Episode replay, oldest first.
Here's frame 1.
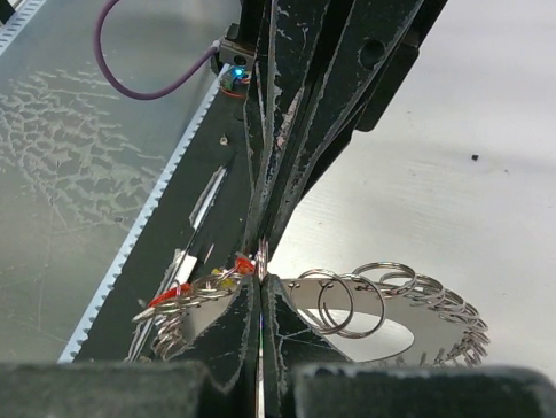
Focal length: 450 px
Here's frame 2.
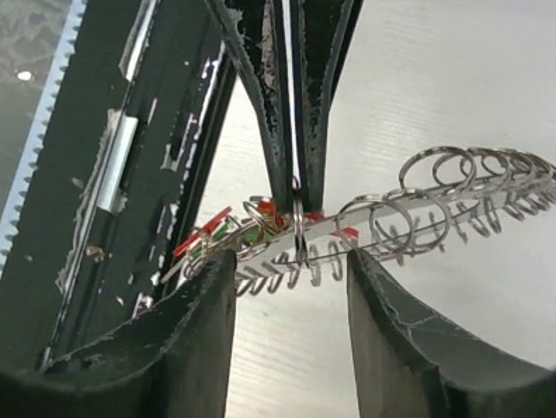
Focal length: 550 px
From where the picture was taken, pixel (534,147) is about 35.7cm away.
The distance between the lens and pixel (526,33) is 36.9cm.
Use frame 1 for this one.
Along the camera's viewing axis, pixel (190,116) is 49.8cm out.
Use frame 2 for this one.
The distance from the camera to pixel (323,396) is 35.5cm.
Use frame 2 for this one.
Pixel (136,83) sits 40.4cm from the camera.
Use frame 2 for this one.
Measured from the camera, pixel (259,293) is 36.7cm away.
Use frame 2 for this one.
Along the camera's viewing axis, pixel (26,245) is 39.5cm out.
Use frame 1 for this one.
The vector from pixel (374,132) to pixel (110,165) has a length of 27.9cm.
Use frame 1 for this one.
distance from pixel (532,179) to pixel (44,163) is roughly 49.6cm
